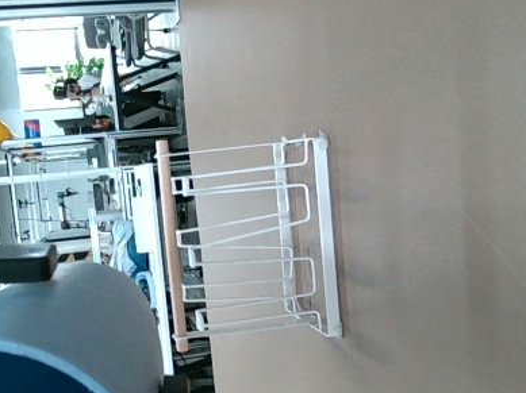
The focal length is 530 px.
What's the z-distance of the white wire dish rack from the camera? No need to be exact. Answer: Approximately 34 inches.
